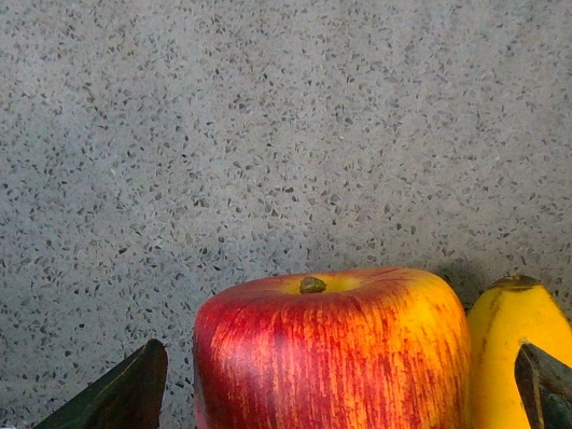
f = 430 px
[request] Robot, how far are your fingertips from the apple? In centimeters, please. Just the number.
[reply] 2.2
